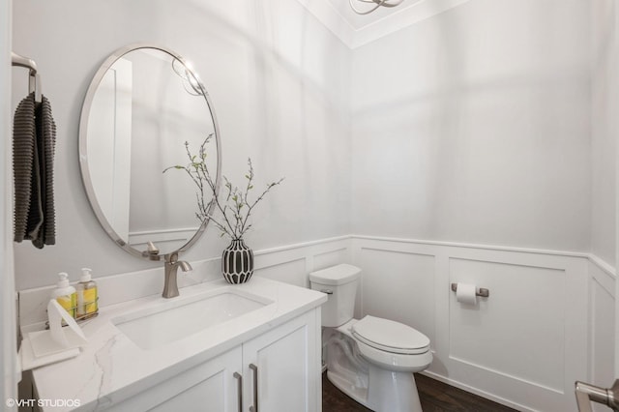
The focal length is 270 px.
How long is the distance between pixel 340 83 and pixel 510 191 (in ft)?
4.90

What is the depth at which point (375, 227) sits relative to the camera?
2279 millimetres

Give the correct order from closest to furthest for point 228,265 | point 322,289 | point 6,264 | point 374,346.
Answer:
1. point 6,264
2. point 228,265
3. point 374,346
4. point 322,289

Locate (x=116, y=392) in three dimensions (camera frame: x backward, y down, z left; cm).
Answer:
(-58, 40, 41)

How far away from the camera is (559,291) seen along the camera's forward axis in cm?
156

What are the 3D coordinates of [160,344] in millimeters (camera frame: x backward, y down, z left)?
(-1018, 518, 557)

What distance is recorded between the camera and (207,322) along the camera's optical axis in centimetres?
118

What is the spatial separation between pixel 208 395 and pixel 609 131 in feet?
6.00

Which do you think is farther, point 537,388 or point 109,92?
point 537,388

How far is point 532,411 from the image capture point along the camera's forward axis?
1.61 metres

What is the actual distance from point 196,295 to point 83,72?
953 mm

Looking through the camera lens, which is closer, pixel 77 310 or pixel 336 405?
pixel 77 310

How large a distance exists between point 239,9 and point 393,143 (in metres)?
1.38

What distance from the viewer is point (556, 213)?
156 cm

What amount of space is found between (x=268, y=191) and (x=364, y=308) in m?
1.34

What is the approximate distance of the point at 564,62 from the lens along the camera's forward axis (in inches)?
60.5

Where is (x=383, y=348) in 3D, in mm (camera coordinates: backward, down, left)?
(-1527, 799, -414)

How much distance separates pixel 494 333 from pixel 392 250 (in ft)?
2.67

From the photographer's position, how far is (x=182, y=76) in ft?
4.15

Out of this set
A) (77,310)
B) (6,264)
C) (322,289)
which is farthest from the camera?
(322,289)

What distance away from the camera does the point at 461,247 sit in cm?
186

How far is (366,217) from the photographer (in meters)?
2.34

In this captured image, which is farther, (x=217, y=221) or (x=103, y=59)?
(x=217, y=221)
